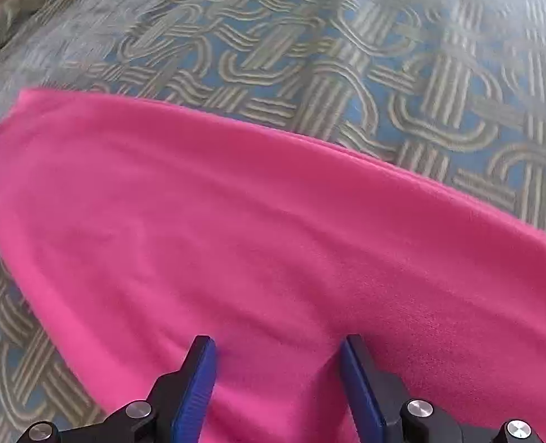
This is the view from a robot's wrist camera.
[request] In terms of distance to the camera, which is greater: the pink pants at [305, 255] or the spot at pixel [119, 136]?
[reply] the spot at pixel [119, 136]
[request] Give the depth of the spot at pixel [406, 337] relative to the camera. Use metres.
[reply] 0.113m
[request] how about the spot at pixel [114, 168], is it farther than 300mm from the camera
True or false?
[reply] false
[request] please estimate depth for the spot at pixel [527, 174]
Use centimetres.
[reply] 14.2cm
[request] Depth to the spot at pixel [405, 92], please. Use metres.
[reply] 0.179m
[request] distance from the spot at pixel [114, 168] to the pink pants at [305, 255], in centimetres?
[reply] 12.6cm
